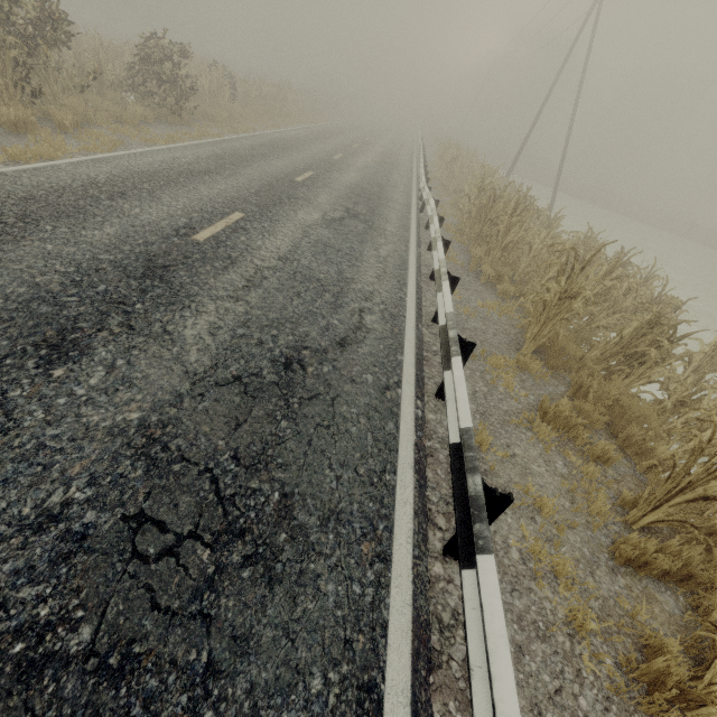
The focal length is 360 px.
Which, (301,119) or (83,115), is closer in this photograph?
(83,115)

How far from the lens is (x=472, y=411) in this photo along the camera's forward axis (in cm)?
463

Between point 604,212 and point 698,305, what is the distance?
3086 cm

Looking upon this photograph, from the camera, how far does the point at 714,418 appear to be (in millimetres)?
3268

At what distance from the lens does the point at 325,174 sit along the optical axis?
1223 centimetres

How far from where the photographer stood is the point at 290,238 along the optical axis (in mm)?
6852

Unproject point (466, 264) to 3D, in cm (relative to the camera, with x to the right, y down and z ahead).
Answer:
(287, -249, 953)

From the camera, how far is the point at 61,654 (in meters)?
1.78

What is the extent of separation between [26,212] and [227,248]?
8.72 ft

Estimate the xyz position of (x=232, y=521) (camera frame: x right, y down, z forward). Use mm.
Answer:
(-886, 1146, 2520)

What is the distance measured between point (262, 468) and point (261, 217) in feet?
19.2

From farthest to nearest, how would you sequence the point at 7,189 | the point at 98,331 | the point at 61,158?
the point at 61,158, the point at 7,189, the point at 98,331

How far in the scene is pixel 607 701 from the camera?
2494 mm

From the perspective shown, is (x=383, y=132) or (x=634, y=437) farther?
(x=383, y=132)

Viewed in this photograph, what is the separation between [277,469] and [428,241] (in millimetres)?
8814

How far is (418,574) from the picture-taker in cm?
270

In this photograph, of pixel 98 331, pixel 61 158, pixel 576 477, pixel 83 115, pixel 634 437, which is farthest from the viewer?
pixel 83 115

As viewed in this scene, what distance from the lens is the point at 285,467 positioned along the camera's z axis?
298cm

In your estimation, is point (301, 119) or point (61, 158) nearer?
point (61, 158)

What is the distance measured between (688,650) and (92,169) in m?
10.8

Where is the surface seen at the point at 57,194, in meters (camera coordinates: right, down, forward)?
(-4.80, -2.62, 5.71)

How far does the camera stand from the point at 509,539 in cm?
330
